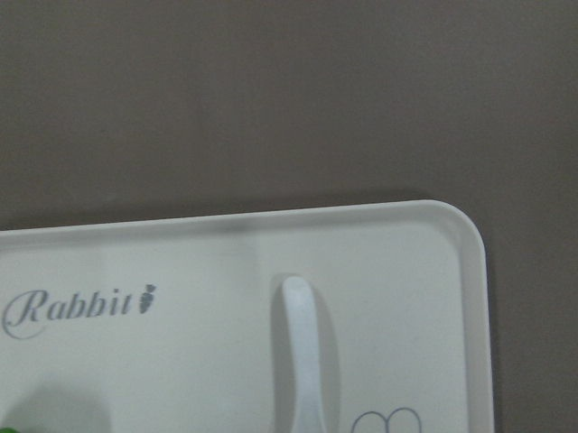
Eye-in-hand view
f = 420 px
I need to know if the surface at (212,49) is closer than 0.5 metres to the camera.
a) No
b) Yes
b
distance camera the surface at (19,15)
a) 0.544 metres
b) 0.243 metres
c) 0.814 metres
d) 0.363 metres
b
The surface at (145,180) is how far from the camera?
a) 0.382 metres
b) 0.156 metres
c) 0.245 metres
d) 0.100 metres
c
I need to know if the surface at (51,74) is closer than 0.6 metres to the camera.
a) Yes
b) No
a
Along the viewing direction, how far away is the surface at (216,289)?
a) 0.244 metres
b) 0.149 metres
a
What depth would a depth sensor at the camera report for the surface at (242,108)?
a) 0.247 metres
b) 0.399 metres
a
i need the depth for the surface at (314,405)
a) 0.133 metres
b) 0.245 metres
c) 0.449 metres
b
